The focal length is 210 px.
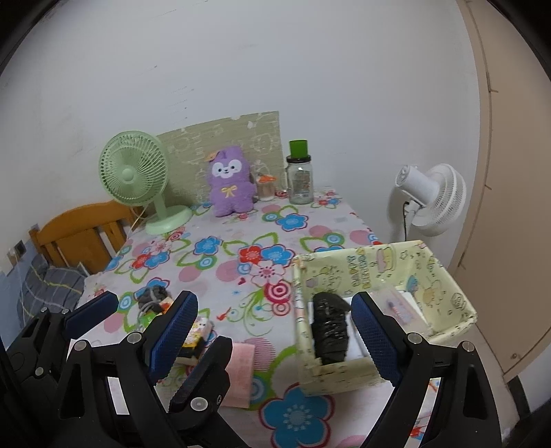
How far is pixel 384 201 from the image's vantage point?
819 millimetres

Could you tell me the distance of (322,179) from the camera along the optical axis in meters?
0.752

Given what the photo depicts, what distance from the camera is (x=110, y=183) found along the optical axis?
45.2 centimetres

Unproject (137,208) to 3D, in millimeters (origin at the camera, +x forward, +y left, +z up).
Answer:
(694, 527, 107)

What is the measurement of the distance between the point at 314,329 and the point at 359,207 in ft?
2.285

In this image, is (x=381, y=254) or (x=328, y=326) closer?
(x=328, y=326)

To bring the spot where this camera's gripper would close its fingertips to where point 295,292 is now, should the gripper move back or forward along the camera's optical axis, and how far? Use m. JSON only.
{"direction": "forward", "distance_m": 0.091}

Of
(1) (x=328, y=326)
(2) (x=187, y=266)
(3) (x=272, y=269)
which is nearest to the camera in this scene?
(1) (x=328, y=326)

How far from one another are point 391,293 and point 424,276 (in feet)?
0.196

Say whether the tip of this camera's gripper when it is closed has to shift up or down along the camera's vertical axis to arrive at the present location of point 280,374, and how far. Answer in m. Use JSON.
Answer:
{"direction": "down", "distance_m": 0.139}

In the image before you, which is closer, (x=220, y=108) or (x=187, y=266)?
(x=187, y=266)

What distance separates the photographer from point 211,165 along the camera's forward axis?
629 mm

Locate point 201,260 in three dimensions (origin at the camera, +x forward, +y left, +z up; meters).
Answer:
(0.455, 0.160, -0.055)

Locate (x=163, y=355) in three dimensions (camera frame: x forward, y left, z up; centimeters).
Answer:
(7.0, 4.6, -5.0)

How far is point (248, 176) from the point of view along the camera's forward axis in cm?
64.0

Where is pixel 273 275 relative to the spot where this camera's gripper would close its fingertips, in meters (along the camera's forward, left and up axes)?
(0.263, 0.001, -0.037)

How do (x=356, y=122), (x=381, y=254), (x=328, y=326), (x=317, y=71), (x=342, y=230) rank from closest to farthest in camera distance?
1. (x=328, y=326)
2. (x=381, y=254)
3. (x=342, y=230)
4. (x=317, y=71)
5. (x=356, y=122)

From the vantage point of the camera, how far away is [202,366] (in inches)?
3.23

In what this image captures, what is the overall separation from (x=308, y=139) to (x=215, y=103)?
33.8cm

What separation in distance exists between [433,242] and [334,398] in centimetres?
118.1

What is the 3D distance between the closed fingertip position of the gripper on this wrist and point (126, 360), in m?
0.094

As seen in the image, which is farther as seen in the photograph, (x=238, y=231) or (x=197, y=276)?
(x=238, y=231)

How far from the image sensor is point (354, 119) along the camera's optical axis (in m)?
0.639

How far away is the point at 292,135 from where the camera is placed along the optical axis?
0.663 m

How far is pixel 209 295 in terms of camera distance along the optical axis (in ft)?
1.186

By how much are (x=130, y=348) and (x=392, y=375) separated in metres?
0.104

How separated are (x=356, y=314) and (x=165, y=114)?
774 millimetres
